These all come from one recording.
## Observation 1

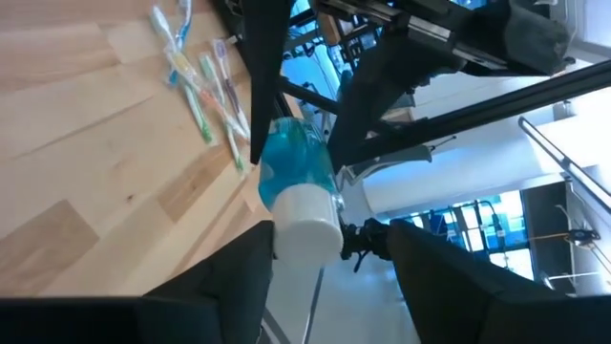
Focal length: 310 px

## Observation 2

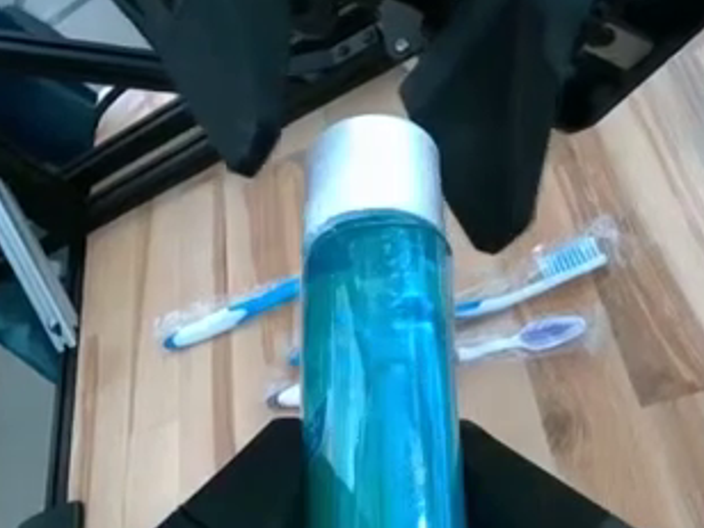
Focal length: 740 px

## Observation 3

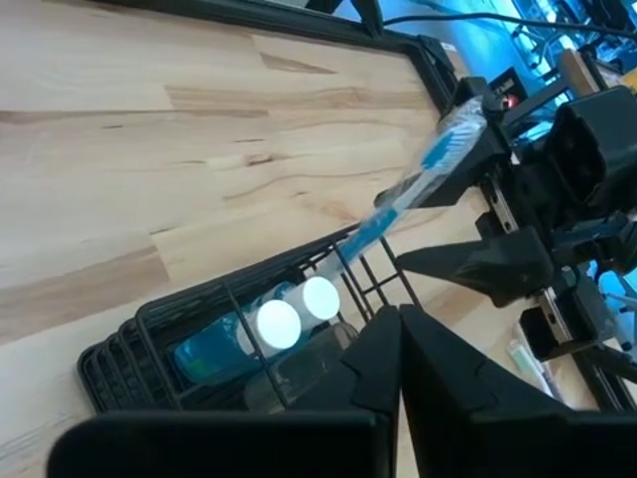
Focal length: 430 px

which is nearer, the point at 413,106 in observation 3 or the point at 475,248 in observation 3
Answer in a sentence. Looking at the point at 413,106 in observation 3 and the point at 475,248 in observation 3, what sits nearer the lens is the point at 475,248 in observation 3.
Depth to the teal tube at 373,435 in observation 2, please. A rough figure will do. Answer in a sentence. Seen from the camera, the teal tube at 373,435 in observation 2 lies at a depth of 9 cm.
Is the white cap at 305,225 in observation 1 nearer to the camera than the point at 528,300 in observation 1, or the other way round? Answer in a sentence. Looking at the point at 528,300 in observation 1 and the white cap at 305,225 in observation 1, the camera sits closer to the point at 528,300 in observation 1.
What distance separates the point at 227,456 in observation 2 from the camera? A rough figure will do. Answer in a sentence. The point at 227,456 in observation 2 has a depth from the camera of 43 cm.
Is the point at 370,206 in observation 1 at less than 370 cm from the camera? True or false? False
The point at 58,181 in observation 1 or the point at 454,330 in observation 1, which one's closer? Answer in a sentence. Of the point at 454,330 in observation 1 and the point at 58,181 in observation 1, the camera is closer to the point at 454,330 in observation 1.
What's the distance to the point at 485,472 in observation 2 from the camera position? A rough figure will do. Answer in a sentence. The point at 485,472 in observation 2 has a depth from the camera of 9 cm.
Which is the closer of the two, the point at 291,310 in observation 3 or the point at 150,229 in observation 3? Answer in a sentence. Between the point at 291,310 in observation 3 and the point at 150,229 in observation 3, the one closer to the camera is the point at 291,310 in observation 3.
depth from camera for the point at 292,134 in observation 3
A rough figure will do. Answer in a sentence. The distance between the lens and the point at 292,134 in observation 3 is 41 cm.
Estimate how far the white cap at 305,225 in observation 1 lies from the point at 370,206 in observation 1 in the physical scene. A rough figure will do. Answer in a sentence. The point at 370,206 in observation 1 and the white cap at 305,225 in observation 1 sit about 508 cm from each other.
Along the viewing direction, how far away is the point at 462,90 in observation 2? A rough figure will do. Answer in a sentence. From where the picture was taken, the point at 462,90 in observation 2 is about 15 cm away.
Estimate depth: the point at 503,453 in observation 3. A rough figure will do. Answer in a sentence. Seen from the camera, the point at 503,453 in observation 3 lies at a depth of 5 cm.
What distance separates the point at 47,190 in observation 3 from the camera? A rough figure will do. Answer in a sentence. The range from the camera to the point at 47,190 in observation 3 is 26 cm.
